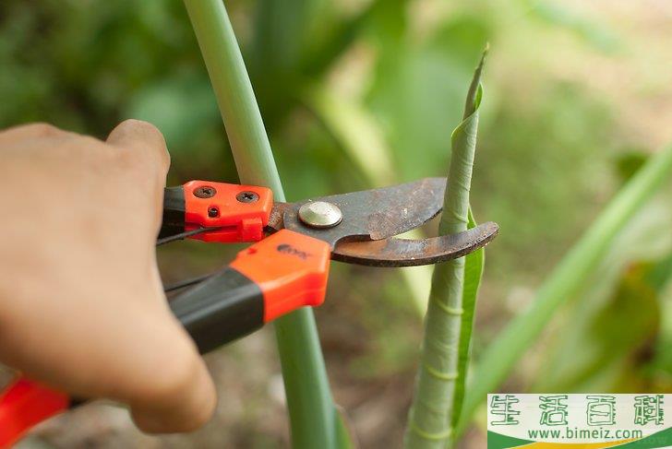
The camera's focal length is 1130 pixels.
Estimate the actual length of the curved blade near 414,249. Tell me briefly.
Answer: Maybe 2.4 inches.
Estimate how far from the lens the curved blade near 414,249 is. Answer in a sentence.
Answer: I'd say 16.8 inches.
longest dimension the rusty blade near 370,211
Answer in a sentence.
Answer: It's about 2.8 inches long.
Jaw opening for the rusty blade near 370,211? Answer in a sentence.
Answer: My estimate is 0.8 inches.
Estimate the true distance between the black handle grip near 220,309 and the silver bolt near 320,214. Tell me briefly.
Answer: Straight line: 3.1 inches.
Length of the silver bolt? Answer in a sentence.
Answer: That's around 0.7 inches.
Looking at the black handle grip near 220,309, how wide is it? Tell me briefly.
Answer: Probably around 0.9 inches.
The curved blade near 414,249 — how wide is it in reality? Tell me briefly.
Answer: Around 0.4 inches, I'd say.
